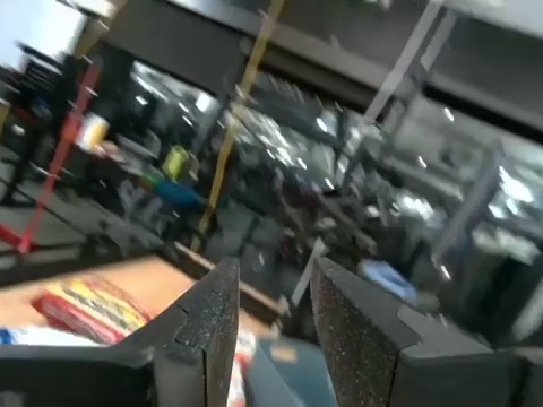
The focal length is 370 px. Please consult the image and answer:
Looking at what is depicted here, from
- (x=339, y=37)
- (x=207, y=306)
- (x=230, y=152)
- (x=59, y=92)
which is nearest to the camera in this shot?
(x=207, y=306)

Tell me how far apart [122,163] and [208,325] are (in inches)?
90.59

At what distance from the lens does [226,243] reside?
12.032 feet

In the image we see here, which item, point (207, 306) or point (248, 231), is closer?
point (207, 306)

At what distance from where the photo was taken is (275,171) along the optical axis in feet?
11.72

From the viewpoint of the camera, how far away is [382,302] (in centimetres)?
7.7

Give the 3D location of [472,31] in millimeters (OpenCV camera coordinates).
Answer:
(1595, -1379, 3063)

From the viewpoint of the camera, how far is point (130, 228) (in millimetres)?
3175

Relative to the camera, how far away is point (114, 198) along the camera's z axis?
10.811 ft

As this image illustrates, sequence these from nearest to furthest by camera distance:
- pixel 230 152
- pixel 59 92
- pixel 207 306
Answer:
pixel 207 306 → pixel 59 92 → pixel 230 152

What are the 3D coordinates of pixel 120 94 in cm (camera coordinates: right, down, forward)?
(-140.2, -101.1, 327.9)

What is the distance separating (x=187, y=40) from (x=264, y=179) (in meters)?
1.45

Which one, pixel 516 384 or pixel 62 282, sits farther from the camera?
pixel 62 282

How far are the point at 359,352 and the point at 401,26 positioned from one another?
11.689ft

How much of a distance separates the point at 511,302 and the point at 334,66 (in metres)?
2.40

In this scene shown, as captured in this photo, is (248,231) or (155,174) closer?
(155,174)

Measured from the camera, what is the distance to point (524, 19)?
111.62 inches

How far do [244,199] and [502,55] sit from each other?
95.76 inches

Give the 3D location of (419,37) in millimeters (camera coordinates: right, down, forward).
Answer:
(1199, -1356, 3104)

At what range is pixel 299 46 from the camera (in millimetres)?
3156

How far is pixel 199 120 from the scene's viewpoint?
3363 mm

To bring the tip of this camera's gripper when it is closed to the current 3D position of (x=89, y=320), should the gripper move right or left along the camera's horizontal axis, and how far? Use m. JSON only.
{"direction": "left", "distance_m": 0.186}

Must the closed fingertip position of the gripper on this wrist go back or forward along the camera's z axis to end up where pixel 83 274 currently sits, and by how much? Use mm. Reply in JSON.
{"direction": "forward", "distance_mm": 453}

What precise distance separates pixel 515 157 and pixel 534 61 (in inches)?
31.55

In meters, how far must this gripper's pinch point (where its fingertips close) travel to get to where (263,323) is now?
0.70

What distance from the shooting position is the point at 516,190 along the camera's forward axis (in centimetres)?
339.6

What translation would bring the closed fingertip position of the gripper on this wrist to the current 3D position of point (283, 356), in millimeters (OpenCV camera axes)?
(16, 203, 423)
